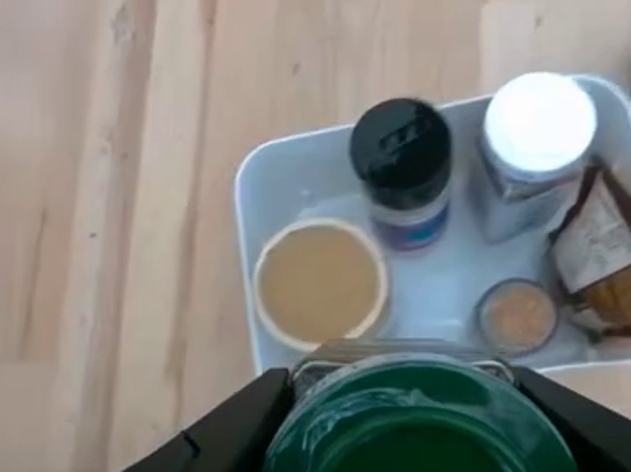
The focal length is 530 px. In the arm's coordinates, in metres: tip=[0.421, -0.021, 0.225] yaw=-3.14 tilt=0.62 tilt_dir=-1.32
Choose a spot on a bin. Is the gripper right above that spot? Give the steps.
Bin: at (267, 172)
Where the gripper would land: (394, 388)
Offset right in the picture ≈ -0.077 m
Offset up in the picture ≈ 0.126 m
Picture right, in the arm's axes = (cos(yaw), sin(yaw)) = (cos(-3.14), sin(-3.14)) = (-1.000, -0.002)
Picture up, in the arm's axes = (-sin(yaw), cos(yaw)) = (0.002, -1.000)
Move = offset right × picture right + offset up × picture up = -0.077 × (-1.000, -0.002) + 0.126 × (0.002, -1.000) = (0.077, -0.126) m
New position = tip + move = (0.421, -0.021) + (0.077, -0.126) = (0.498, -0.147) m
Length of the move = √(0.077² + (-0.126)²) = 0.148 m
Lined up (within 0.02 m)? 0.148 ≥ 0.02, so no
